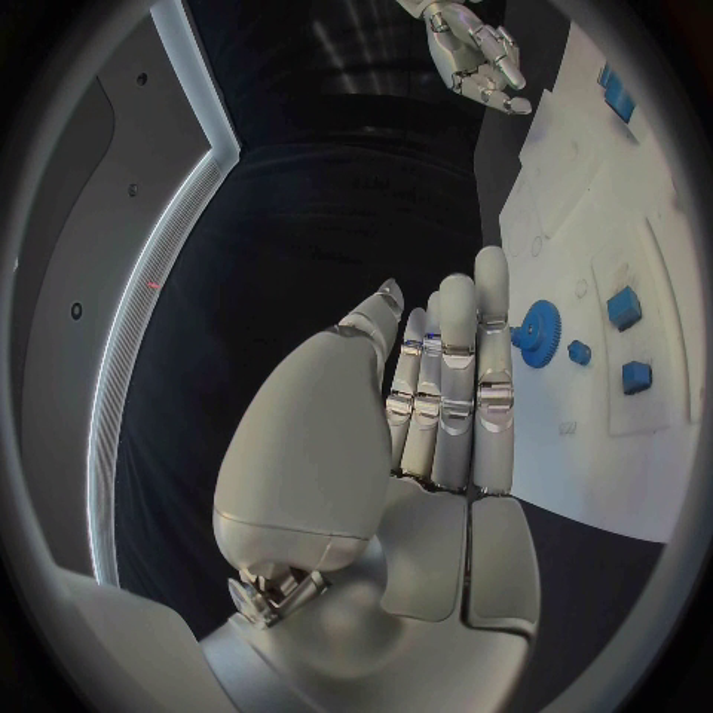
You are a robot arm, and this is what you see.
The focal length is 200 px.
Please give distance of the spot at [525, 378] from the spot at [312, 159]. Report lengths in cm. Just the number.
135.1
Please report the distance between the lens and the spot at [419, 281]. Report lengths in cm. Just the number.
69.6
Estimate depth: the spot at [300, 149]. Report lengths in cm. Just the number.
104.3
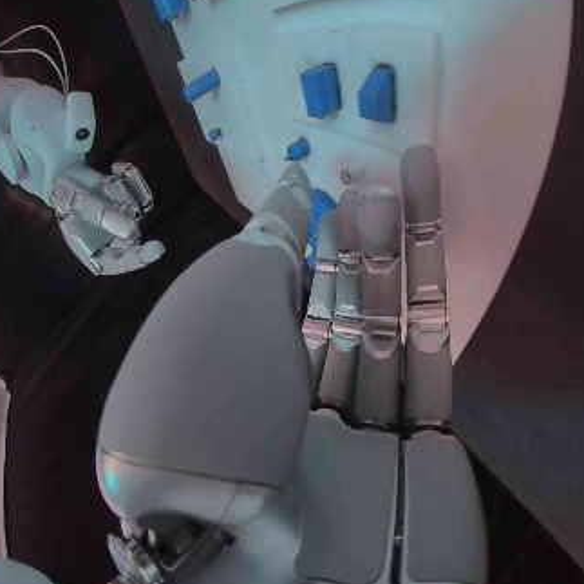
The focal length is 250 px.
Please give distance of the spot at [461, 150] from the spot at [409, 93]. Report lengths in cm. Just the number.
3.1
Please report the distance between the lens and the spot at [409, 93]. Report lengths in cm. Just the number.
8.7
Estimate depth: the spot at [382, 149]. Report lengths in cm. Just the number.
12.2
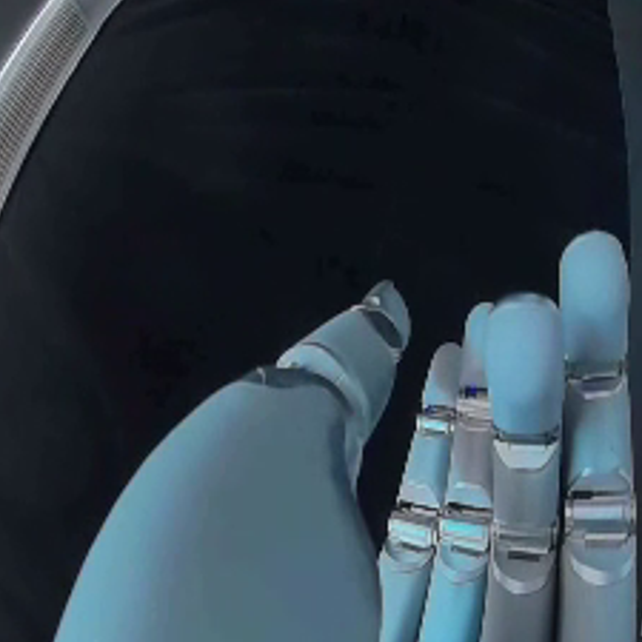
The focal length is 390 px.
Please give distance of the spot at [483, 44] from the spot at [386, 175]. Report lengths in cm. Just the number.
40.8
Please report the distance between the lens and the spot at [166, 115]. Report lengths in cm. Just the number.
100.4
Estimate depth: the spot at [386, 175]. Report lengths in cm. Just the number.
75.8
